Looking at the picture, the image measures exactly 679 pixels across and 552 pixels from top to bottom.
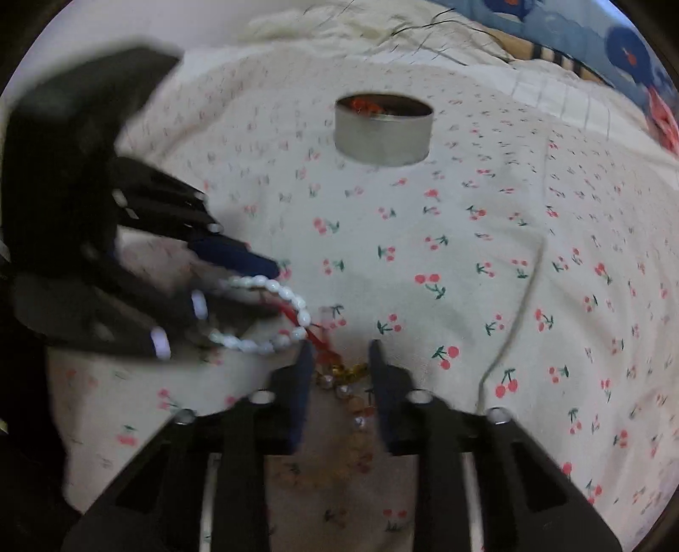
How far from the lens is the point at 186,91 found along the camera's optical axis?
291 millimetres

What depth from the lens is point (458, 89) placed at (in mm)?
304

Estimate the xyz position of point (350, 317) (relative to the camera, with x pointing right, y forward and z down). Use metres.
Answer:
(0.005, 0.142, 0.018)

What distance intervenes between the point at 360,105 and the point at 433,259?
190 mm

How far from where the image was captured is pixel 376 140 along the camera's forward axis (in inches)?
7.65

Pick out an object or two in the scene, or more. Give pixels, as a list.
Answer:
- amber bracelet (342,389)

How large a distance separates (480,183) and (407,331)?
0.503 feet

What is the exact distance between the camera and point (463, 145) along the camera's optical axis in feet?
0.752

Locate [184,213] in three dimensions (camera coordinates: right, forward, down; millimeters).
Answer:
(-89, 125, -41)

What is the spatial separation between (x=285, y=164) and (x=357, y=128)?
0.251ft

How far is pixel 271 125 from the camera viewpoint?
10.97 inches

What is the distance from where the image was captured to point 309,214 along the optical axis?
18.3 cm

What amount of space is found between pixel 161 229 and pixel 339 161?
0.161m

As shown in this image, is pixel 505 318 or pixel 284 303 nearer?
pixel 505 318

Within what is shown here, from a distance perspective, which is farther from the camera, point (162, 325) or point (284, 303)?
point (284, 303)

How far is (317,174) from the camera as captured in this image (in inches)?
8.19

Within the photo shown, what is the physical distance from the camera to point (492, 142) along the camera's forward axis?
0.229 metres

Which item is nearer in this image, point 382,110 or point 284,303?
point 284,303
